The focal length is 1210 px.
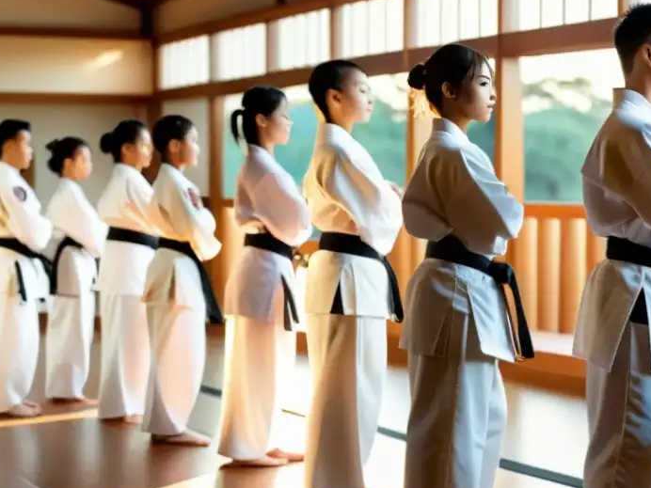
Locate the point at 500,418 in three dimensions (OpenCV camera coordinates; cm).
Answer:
(49, 49, 340)

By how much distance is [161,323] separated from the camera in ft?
16.9

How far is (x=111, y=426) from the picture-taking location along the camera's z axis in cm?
555

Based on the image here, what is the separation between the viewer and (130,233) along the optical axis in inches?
227

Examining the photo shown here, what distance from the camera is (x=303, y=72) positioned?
8.44 metres

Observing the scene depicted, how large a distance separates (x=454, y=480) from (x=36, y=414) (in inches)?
124

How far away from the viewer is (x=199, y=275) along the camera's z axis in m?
5.19

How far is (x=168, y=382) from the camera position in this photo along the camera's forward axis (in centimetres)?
514

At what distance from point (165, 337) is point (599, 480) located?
100 inches

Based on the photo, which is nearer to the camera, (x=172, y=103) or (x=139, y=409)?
(x=139, y=409)

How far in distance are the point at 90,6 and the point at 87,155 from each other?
4520 mm

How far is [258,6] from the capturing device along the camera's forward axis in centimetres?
908

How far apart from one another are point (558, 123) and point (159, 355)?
507 cm

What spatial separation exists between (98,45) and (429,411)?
769 cm

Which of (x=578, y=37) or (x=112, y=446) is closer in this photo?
(x=112, y=446)

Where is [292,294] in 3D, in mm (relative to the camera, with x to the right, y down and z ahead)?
(-126, 192, 4585)

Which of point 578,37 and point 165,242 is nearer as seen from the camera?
point 165,242

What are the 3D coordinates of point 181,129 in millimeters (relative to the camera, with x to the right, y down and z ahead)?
(-614, -488, 5160)

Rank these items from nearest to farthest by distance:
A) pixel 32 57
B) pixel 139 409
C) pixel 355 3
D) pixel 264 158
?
pixel 264 158 → pixel 139 409 → pixel 355 3 → pixel 32 57

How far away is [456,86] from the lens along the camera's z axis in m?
3.34

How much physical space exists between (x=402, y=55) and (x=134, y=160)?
2383mm

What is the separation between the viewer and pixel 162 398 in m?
5.13

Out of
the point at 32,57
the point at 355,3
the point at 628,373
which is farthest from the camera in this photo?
the point at 32,57
